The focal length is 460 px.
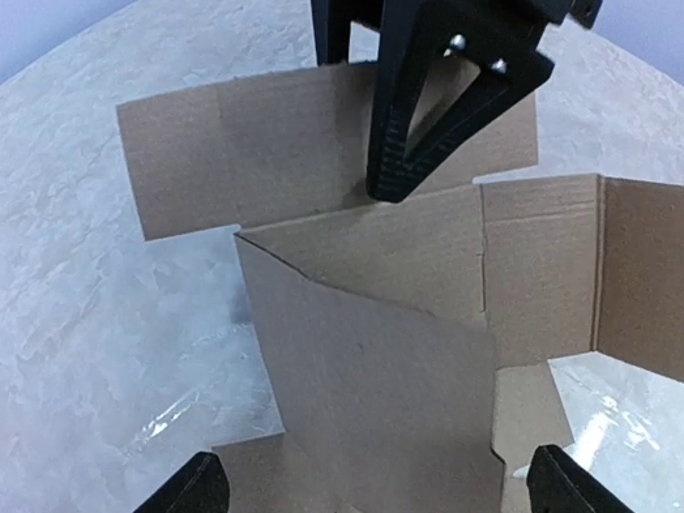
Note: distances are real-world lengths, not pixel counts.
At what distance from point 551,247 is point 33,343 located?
0.979 feet

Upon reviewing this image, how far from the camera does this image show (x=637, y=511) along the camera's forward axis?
0.198 m

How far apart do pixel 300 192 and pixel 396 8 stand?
2.85 inches

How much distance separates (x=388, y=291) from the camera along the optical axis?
0.185 meters

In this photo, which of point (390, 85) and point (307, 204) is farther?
point (307, 204)

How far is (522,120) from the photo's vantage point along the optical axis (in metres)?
0.170

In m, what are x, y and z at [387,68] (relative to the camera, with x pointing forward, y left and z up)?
(0.129, -0.013, 0.056)

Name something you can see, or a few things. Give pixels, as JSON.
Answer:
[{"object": "box", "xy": [383, 363]}]

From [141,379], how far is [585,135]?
38.9 cm

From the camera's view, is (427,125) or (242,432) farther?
(242,432)

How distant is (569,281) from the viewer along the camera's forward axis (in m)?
0.192

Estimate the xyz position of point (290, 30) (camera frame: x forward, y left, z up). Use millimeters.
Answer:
(419, 54, 223)

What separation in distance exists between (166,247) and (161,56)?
0.226 meters

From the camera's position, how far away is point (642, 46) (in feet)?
1.562

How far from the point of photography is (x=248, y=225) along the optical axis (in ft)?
0.541

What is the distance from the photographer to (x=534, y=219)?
0.183 m

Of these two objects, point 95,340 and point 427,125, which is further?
point 95,340

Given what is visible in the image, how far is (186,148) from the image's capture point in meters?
0.150
